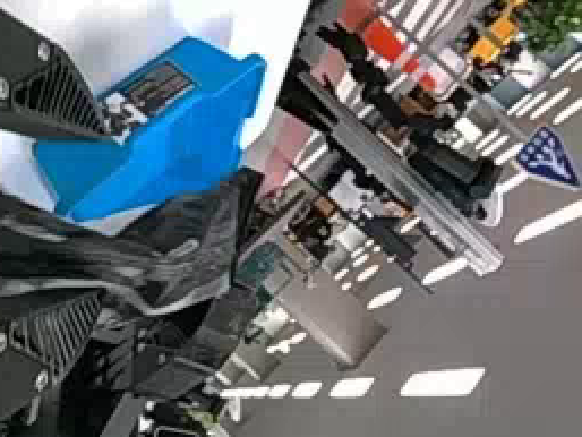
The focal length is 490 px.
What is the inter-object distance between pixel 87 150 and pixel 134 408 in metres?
0.223

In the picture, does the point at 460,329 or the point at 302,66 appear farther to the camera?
the point at 460,329

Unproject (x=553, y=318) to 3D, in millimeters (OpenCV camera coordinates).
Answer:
(2100, 802, 4034)

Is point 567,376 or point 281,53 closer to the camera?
point 281,53

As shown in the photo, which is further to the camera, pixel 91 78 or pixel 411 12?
pixel 411 12

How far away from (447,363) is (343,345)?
2.593 metres

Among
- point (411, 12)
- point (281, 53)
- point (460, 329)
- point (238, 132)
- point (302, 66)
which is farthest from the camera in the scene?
point (460, 329)

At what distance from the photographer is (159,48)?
0.439 meters

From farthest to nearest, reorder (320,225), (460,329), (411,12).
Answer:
(320,225) > (460,329) > (411,12)

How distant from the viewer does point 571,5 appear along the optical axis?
9834 millimetres

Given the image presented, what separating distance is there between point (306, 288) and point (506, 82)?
7.035 metres

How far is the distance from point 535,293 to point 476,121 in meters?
7.301

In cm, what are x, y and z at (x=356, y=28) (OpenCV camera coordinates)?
(50.2, -148.0, 382.1)

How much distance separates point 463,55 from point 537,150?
225.68 inches

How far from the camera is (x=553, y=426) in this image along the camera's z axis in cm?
304.5

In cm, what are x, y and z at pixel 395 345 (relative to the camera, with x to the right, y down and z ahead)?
(132.1, 162.9, 636.9)

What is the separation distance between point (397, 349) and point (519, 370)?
2449 millimetres

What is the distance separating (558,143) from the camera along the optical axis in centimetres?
368.3

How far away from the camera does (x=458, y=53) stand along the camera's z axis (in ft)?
28.536

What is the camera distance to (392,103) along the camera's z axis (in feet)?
6.244

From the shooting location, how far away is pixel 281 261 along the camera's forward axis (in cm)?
295.6

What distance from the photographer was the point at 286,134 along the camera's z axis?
4877 mm

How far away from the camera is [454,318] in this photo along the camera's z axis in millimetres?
5644
